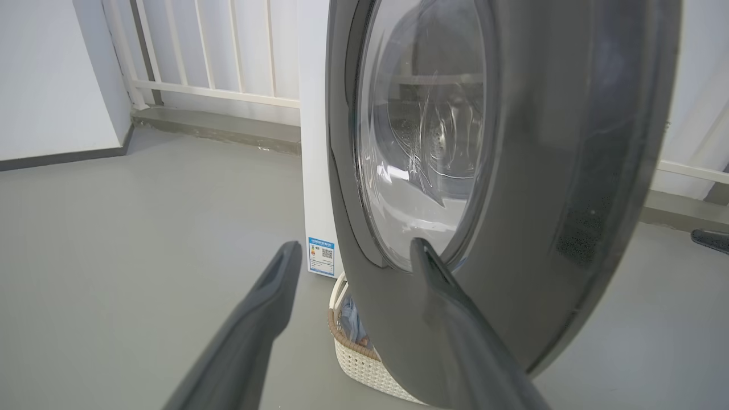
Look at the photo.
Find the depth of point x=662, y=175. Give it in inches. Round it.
Approximately 47 inches.
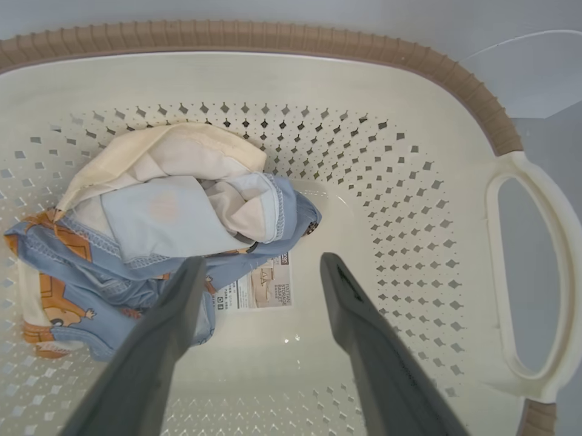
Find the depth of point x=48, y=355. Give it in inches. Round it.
Approximately 7 inches.
